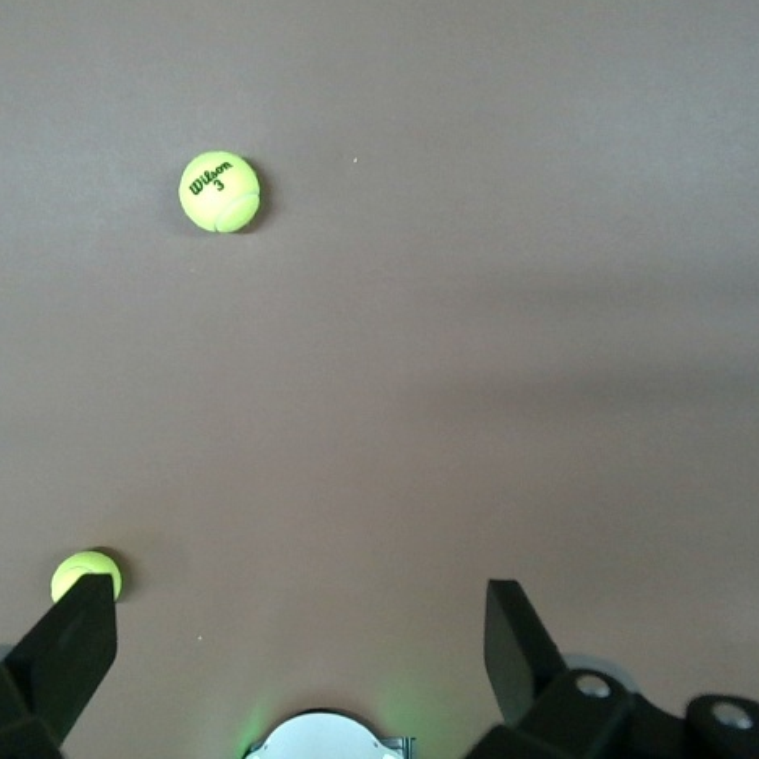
How far is the tennis ball at <218, 182> in front of your fingers, counting only the gripper's forward direction, in centimetres? 37.4 cm
How should I move — left/right, up/down — so the gripper aims at the tennis ball at <218, 182>, in centimetres? left by 9.2 cm and up by 19.1 cm
